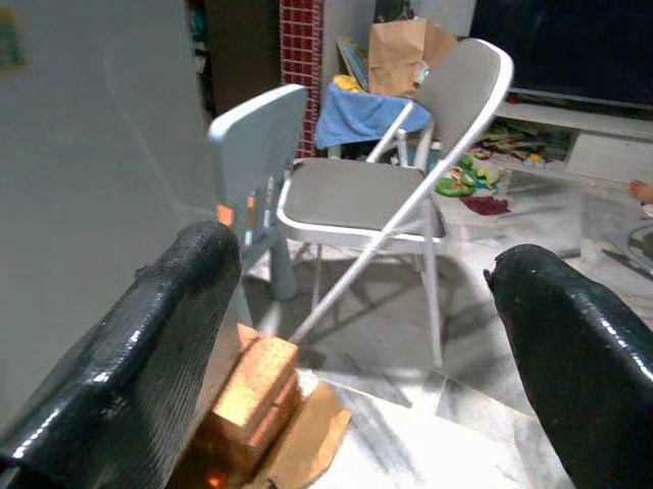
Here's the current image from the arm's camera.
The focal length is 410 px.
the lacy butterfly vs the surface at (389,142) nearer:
Not in view
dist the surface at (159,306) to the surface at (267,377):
77.0 centimetres
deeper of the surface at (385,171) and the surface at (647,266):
The surface at (647,266)
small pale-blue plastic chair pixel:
(260,154)
